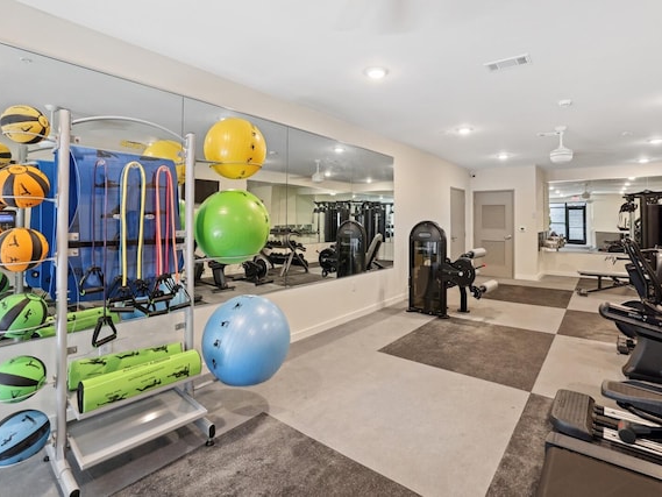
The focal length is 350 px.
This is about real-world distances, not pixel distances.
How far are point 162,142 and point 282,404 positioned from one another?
2.21 m

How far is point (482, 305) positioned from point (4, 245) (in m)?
5.83

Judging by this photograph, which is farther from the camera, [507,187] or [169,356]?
[507,187]

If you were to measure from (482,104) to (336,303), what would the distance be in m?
3.06

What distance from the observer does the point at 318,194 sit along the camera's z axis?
465 cm

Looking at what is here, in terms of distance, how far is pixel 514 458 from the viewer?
6.75ft

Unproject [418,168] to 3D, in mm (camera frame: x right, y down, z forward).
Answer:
(1649, -1510, 6589)

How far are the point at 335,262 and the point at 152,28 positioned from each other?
3158 millimetres

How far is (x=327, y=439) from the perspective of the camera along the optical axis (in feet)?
7.51

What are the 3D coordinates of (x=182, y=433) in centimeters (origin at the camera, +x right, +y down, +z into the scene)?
(-99, 124, 241)

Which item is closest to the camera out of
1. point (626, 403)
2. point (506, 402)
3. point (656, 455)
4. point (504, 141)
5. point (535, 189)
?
point (656, 455)

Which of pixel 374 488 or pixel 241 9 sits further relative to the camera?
pixel 241 9

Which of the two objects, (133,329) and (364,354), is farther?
(364,354)

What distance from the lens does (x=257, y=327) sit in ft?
7.32

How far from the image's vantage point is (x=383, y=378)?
3147mm

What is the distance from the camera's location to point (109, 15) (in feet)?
8.12

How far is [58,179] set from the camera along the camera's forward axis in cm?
198

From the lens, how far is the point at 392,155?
5.85 metres

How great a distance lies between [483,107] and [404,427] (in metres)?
3.73

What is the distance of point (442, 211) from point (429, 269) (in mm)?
2639

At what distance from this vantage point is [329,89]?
3.70 meters

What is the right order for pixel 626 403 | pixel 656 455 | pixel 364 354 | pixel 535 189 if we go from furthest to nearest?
1. pixel 535 189
2. pixel 364 354
3. pixel 626 403
4. pixel 656 455

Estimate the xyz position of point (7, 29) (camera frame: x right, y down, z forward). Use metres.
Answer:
(-2.01, -1.36, 2.29)
